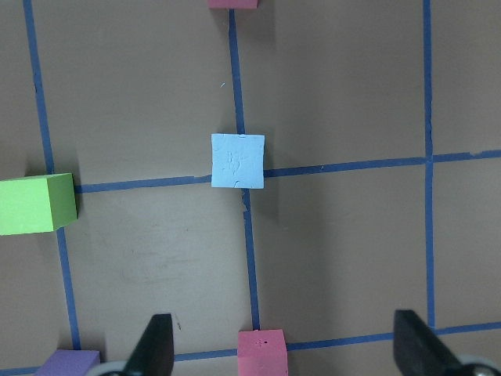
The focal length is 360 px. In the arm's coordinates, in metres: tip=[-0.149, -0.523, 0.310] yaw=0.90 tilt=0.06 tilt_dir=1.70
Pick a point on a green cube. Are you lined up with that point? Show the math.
Green cube: at (35, 204)
Where the gripper would land: (253, 217)
Error right in the image ≈ -0.245 m
Error up in the image ≈ 0.030 m
Image right, in the arm's axes = (cos(yaw), sin(yaw)) = (cos(0.90), sin(0.90)) = (0.622, 0.783)
Image up, in the arm's axes = (-sin(yaw), cos(yaw)) = (-0.783, 0.622)
Move = error right × image right + error up × image up = -0.245 × (0.622, 0.783) + 0.030 × (-0.783, 0.622) = (-0.176, -0.173) m
Target = tip + move = (-0.149, -0.523) + (-0.176, -0.173) = (-0.325, -0.696) m
Distance to move = √((-0.176)² + (-0.173)²) = 0.247 m
Lined up (within 0.02 m)? 0.247 ≥ 0.02, so no
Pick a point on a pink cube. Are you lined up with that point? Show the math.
Pink cube: at (262, 353)
Where the gripper would land: (253, 217)
Error right in the image ≈ 0.006 m
Error up in the image ≈ -0.162 m
Image right, in the arm's axes = (cos(yaw), sin(yaw)) = (cos(0.90), sin(0.90)) = (0.622, 0.783)
Image up, in the arm's axes = (-sin(yaw), cos(yaw)) = (-0.783, 0.622)
Move = error right × image right + error up × image up = 0.006 × (0.622, 0.783) + (-0.162) × (-0.783, 0.622) = (0.131, -0.096) m
Target = tip + move = (-0.149, -0.523) + (0.131, -0.096) = (-0.018, -0.619) m
Distance to move = √(0.131² + (-0.096)²) = 0.162 m
Lined up (within 0.02 m)? 0.162 ≥ 0.02, so no
